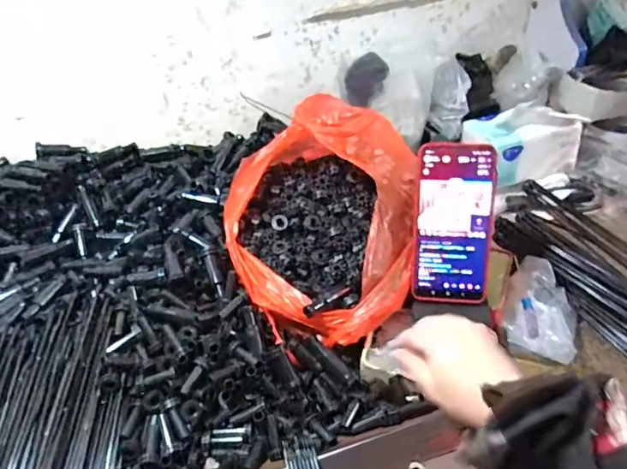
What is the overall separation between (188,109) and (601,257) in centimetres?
62.2

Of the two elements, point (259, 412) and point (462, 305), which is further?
point (462, 305)

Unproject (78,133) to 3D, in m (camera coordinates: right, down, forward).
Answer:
(-0.353, -0.152, 0.719)

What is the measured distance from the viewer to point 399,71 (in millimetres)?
711

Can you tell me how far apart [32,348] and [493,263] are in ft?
1.730

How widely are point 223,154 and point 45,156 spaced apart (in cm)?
25.6

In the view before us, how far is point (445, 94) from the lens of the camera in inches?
28.35

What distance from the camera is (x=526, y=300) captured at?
541mm

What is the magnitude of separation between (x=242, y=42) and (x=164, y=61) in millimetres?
116

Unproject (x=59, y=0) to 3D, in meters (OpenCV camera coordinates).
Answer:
(-0.325, -0.300, 0.612)

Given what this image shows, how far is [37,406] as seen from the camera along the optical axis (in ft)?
1.459

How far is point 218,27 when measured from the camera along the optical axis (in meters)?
0.683

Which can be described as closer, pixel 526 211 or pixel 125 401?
pixel 125 401

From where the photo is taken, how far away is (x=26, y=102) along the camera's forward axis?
2.197ft

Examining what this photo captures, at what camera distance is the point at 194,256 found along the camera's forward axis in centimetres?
57.8

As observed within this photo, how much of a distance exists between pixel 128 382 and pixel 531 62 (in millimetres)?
708

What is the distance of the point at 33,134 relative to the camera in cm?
69.4

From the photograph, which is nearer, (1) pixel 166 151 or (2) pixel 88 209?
(2) pixel 88 209

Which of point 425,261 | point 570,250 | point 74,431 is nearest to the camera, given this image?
point 74,431

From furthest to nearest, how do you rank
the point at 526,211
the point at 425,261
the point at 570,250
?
1. the point at 526,211
2. the point at 570,250
3. the point at 425,261

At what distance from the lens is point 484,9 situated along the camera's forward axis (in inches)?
31.48

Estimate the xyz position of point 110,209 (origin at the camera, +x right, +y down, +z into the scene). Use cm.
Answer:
(-29.4, -3.6, 69.1)

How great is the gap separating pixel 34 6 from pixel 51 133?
172 mm
